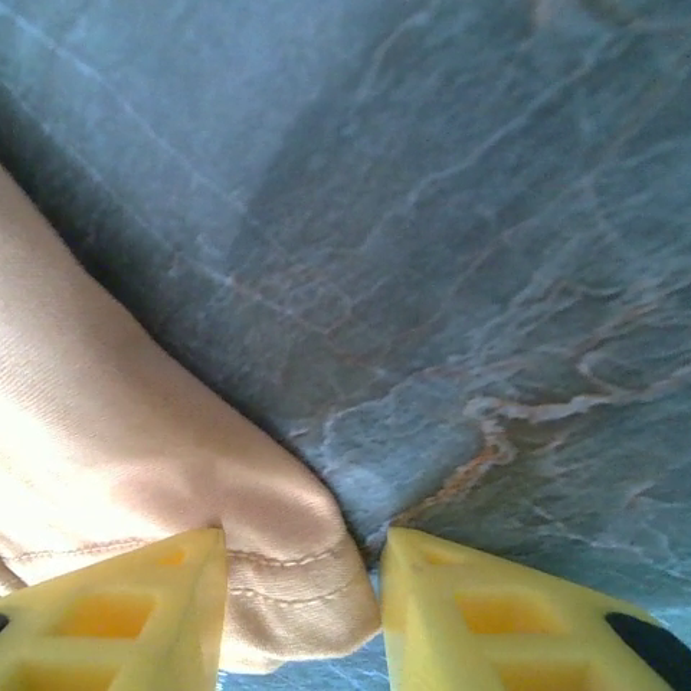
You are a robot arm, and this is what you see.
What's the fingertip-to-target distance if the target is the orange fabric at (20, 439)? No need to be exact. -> Around 2 inches
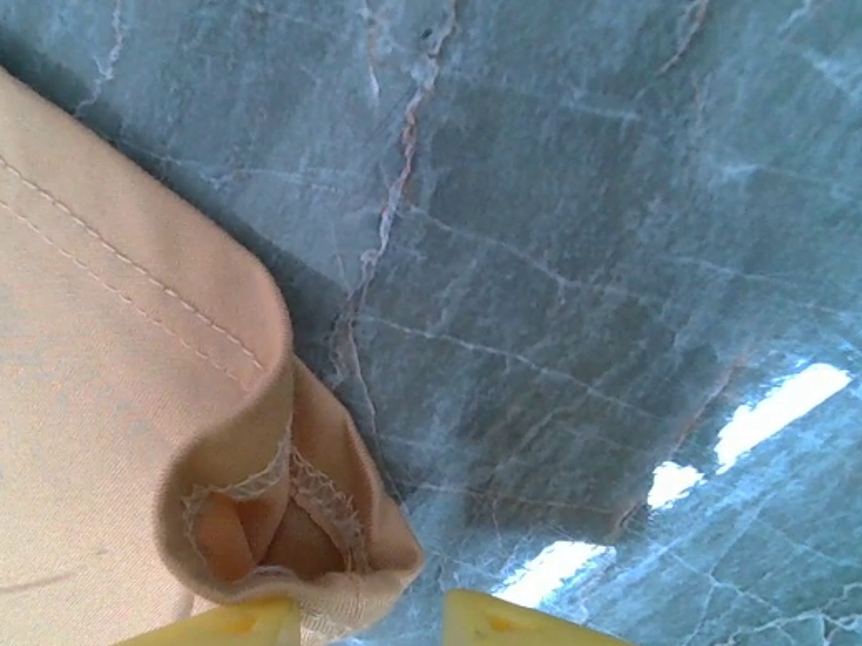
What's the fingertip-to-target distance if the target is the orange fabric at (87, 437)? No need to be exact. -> Around 2 inches
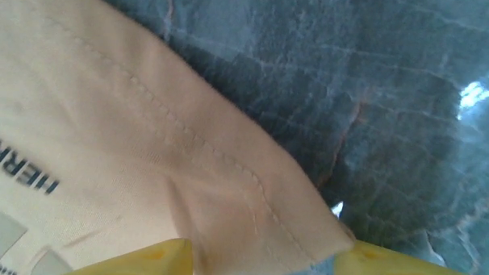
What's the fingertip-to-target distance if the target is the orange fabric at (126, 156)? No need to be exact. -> Around 2 inches
